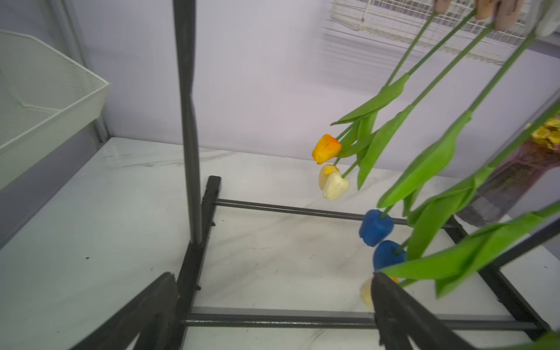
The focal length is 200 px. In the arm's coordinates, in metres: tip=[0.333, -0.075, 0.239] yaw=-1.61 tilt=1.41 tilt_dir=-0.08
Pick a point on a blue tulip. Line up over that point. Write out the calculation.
Blue tulip: at (376, 227)
Going straight down, the gripper lands: below the image
Error right in the image ≈ 0.140 m
Error up in the image ≈ 0.109 m
Image right, in the arm's axes = (cos(yaw), sin(yaw)) = (cos(-1.61), sin(-1.61)) = (-0.039, -0.999)
Image up, in the arm's axes = (-sin(yaw), cos(yaw)) = (0.999, -0.039)
Move = error right × image right + error up × image up = 0.140 × (-0.039, -0.999) + 0.109 × (0.999, -0.039) = (0.103, -0.144) m
New position = tip + move = (0.333, -0.075) + (0.103, -0.144) = (0.436, -0.219) m
Distance to move = √(0.103² + (-0.144)²) = 0.177 m
Lined up already (within 0.02 m)? 0.177 ≥ 0.02, so no
